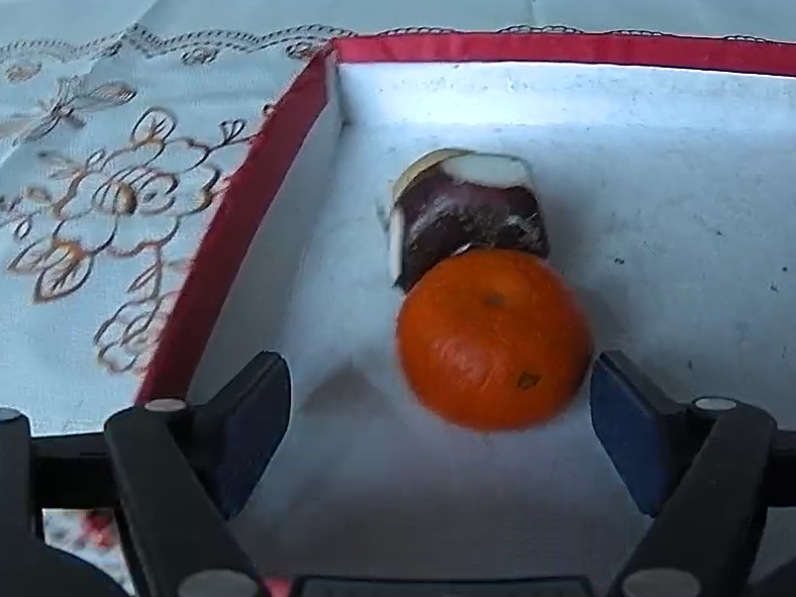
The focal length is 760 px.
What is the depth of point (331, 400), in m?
0.179
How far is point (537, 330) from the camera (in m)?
0.158
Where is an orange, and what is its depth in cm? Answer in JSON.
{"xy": [491, 336], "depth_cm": 15.6}
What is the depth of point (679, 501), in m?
0.074
